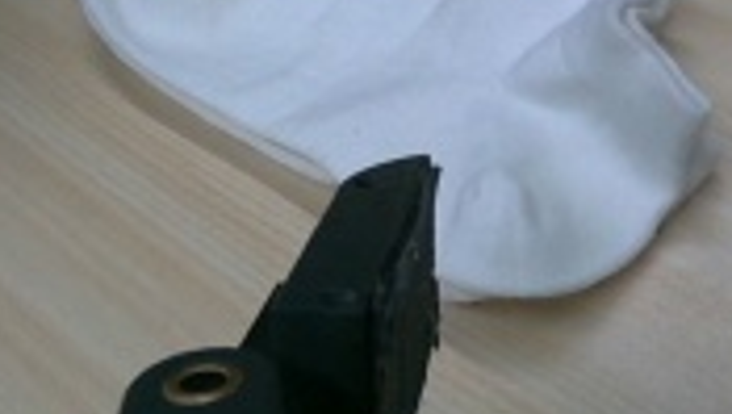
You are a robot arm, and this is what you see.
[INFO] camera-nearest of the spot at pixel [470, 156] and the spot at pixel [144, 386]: The spot at pixel [144, 386]
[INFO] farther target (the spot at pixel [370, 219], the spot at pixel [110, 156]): The spot at pixel [110, 156]
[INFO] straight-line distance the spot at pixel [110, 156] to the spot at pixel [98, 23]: 3.7 centimetres
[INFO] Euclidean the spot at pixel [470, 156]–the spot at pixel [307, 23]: 7.0 centimetres
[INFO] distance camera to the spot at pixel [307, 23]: 23.5 centimetres
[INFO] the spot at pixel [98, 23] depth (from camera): 24.9 centimetres
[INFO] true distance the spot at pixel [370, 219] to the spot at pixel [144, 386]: 2.5 centimetres
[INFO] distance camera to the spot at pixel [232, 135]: 23.1 centimetres
